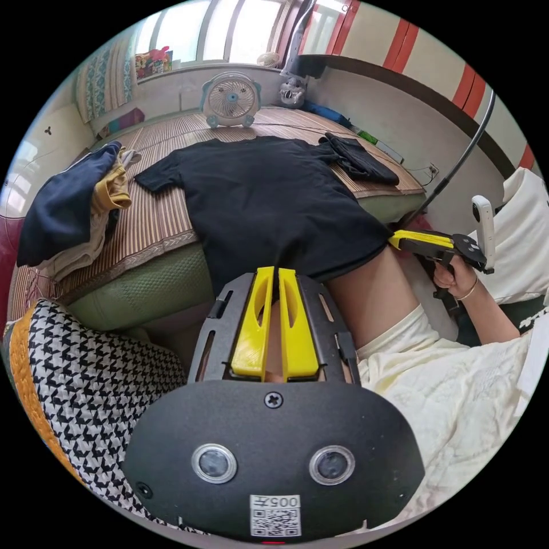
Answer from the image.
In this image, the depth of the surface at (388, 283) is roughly 296 mm.
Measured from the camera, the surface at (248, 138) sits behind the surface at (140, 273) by 315 mm.
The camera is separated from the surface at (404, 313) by 277 mm.
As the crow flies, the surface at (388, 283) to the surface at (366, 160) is 746 mm.
